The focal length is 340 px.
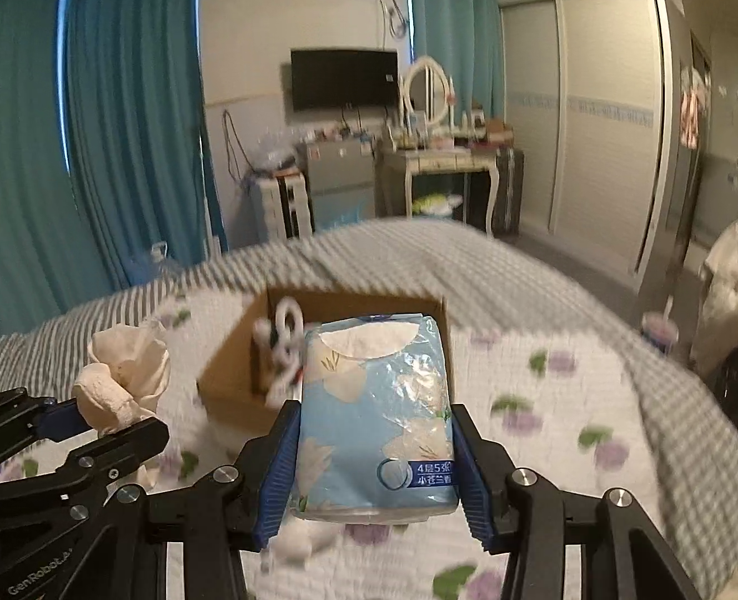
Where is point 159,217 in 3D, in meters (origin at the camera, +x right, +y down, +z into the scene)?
(-1.384, -0.564, 1.916)

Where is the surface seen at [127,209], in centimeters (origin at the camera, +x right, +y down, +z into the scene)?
(-156.8, -61.3, 177.7)

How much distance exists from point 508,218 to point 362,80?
149.4 centimetres

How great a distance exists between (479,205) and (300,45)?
1.75 metres

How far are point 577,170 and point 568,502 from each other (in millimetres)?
2559

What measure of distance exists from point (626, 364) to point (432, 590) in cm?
39.0

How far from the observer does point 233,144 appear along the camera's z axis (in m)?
1.89

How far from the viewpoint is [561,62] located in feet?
5.59

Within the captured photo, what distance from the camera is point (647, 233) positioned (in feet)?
5.22

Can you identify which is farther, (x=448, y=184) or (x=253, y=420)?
(x=448, y=184)

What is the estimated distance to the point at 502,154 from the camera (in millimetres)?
2182

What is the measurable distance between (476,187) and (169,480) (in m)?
2.61

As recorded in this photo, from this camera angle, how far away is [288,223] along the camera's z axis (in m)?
1.87

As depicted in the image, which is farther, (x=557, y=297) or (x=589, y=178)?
(x=589, y=178)

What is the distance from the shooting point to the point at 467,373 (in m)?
0.42

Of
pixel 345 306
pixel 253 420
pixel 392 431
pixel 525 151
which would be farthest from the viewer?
pixel 525 151

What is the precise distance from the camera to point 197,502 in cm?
6.2

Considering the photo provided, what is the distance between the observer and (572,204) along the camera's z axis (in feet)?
6.91

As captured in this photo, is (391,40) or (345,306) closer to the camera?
(345,306)

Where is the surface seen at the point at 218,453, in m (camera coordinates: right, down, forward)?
(-0.167, 0.166, 0.324)

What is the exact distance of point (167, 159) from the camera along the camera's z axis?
5.865ft

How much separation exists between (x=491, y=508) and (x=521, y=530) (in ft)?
0.03

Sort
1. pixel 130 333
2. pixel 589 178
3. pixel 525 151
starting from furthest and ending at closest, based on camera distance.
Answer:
pixel 525 151
pixel 589 178
pixel 130 333
